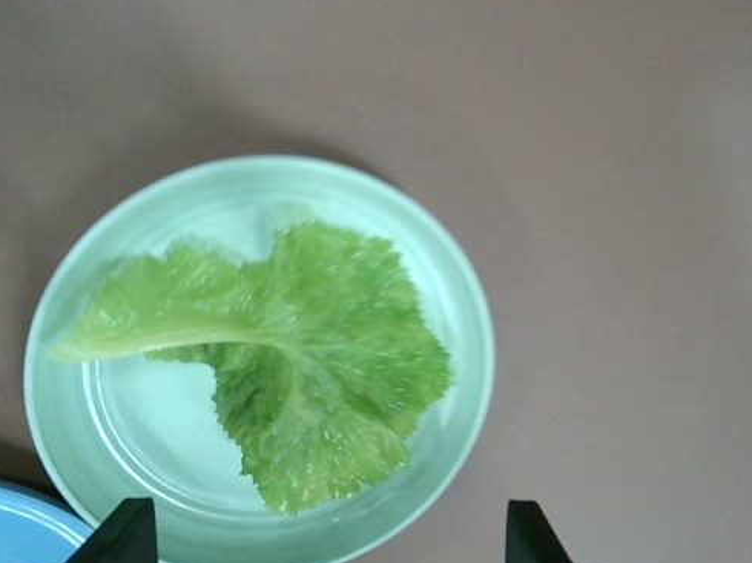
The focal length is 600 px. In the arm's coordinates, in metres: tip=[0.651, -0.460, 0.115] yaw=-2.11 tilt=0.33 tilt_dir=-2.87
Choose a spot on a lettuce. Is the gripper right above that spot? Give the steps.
Lettuce: at (318, 344)
Where the gripper would land: (286, 378)
Offset right in the image: about 0.015 m
Offset up in the image: about 0.014 m
Image right, in the arm's axes = (cos(yaw), sin(yaw)) = (cos(-2.11), sin(-2.11)) = (-0.513, -0.858)
Image up, in the arm's axes = (-sin(yaw), cos(yaw)) = (0.858, -0.513)
Move = offset right * image right + offset up * image up = 0.015 * (-0.513, -0.858) + 0.014 * (0.858, -0.513) = (0.004, -0.020) m
Target = tip + move = (0.651, -0.460) + (0.004, -0.020) = (0.655, -0.480) m
Distance to move = sqrt(0.004^2 + (-0.020)^2) = 0.02040 m
Lined up (within 0.02 m)? 0.02040 >= 0.02, so no
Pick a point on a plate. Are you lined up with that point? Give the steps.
Plate: at (123, 428)
Where the gripper would land: (286, 378)
Offset right in the image: about -0.073 m
Offset up in the image: about -0.020 m
Image right, in the arm's axes = (cos(yaw), sin(yaw)) = (cos(-2.11), sin(-2.11)) = (-0.513, -0.858)
Image up, in the arm's axes = (-sin(yaw), cos(yaw)) = (0.858, -0.513)
Move = offset right * image right + offset up * image up = -0.073 * (-0.513, -0.858) + (-0.020) * (0.858, -0.513) = (0.020, 0.073) m
Target = tip + move = (0.651, -0.460) + (0.020, 0.073) = (0.671, -0.387) m
Distance to move = sqrt(0.020^2 + 0.073^2) = 0.076 m
Lined up (within 0.02 m)? 0.076 >= 0.02, so no
